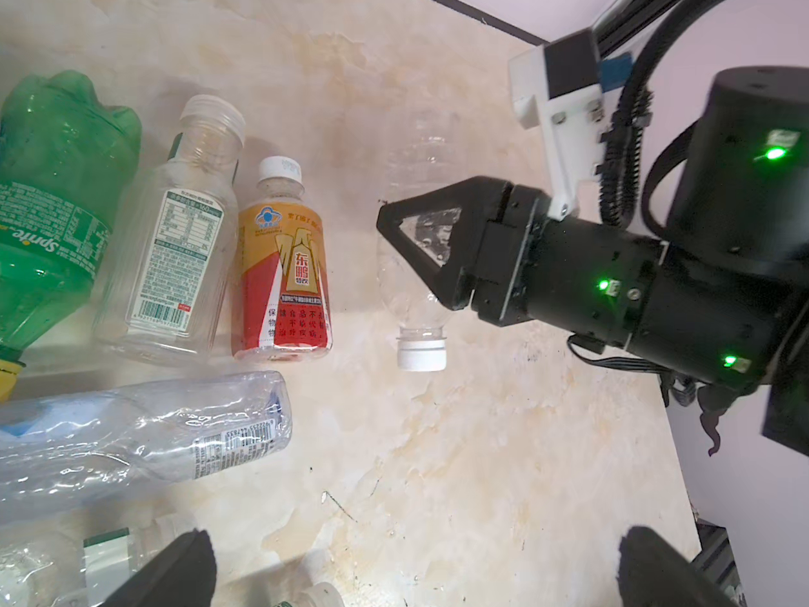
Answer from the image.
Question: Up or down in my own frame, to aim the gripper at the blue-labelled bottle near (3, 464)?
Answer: To aim directly at the blue-labelled bottle near (3, 464), the end effector must shift, in its own frame, down.

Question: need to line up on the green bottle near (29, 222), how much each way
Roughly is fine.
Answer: The move is 18 cm left and 3 cm up.

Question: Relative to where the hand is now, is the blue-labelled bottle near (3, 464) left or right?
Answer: I'm going with left.

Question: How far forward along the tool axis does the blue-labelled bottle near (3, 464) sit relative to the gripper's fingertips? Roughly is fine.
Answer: Something like 8 cm.

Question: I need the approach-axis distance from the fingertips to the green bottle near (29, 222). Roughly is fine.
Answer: Around 14 cm forward.

